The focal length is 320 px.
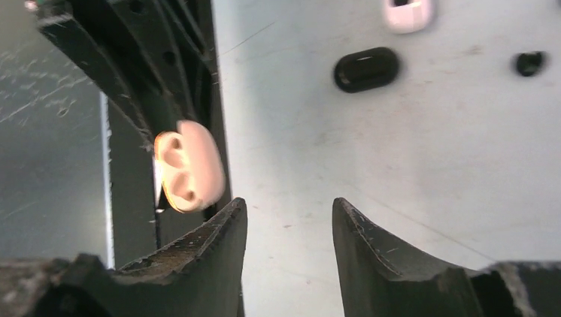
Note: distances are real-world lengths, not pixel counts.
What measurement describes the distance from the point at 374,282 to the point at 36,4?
0.215 meters

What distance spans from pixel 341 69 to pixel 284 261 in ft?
0.659

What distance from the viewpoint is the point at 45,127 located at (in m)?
0.434

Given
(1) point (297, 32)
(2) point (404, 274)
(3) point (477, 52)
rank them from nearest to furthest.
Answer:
(2) point (404, 274) → (3) point (477, 52) → (1) point (297, 32)

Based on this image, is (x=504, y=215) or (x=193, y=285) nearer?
(x=193, y=285)

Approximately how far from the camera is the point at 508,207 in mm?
281

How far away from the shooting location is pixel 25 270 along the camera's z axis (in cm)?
3.5

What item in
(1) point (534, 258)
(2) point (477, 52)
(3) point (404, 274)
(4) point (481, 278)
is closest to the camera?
(4) point (481, 278)

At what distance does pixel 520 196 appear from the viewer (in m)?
0.280

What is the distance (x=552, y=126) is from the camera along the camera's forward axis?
0.926 feet

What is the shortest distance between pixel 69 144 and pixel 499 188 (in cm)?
48.9

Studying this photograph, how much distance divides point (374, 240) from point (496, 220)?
0.837 ft

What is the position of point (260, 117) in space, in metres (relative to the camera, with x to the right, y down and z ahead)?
(-0.022, -0.045, 0.358)

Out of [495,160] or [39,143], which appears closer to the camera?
[495,160]

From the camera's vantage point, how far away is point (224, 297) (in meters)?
0.099

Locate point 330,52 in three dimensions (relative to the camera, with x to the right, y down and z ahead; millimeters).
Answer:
(54, -113, 348)

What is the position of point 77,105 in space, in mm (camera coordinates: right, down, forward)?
(-262, -68, 425)

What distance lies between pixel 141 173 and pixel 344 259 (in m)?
0.328

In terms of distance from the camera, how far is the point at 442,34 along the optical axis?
320 mm

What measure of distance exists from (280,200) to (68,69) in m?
0.341

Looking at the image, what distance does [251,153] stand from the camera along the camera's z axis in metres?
0.355

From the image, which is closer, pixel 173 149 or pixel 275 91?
pixel 173 149

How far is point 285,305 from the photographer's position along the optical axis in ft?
1.052
